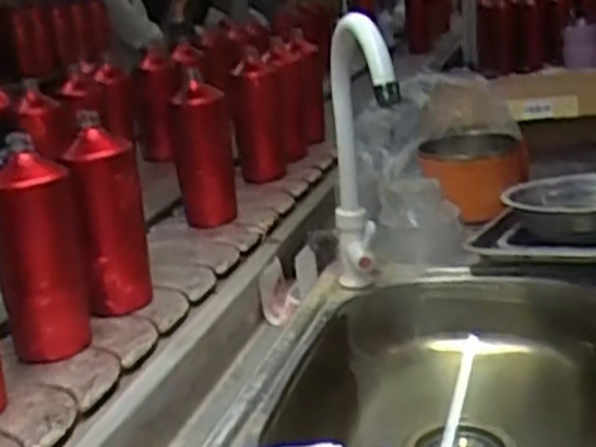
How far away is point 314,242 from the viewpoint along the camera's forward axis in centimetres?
103.4

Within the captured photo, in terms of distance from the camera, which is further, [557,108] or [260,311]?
[557,108]

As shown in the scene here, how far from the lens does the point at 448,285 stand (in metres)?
0.99

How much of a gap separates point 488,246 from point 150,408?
43.7cm

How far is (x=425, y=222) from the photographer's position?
3.399 ft

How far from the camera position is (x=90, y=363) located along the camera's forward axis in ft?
2.65

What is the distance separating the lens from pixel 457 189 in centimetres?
117.8

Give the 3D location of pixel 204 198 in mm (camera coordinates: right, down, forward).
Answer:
(-128, -34, 1162)

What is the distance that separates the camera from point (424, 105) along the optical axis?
1.21 metres

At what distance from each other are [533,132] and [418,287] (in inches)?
22.66

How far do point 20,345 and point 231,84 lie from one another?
579 mm

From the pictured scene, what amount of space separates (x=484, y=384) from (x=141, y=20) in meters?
2.12

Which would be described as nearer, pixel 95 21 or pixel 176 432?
pixel 176 432

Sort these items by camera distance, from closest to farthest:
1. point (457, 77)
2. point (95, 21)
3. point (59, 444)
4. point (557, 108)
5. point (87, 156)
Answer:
point (59, 444)
point (87, 156)
point (457, 77)
point (557, 108)
point (95, 21)

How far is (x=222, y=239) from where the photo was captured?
43.71 inches

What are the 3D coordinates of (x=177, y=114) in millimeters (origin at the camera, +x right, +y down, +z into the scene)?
(-156, -141, 1100)

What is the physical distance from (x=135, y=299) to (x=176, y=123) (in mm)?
278

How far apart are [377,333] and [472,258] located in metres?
0.15

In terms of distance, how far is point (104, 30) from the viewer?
8.091 feet

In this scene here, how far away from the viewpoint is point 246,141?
4.439ft

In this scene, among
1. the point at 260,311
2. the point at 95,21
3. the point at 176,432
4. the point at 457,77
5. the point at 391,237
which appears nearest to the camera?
the point at 176,432

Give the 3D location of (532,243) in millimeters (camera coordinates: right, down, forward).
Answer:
(264, 23, 951)
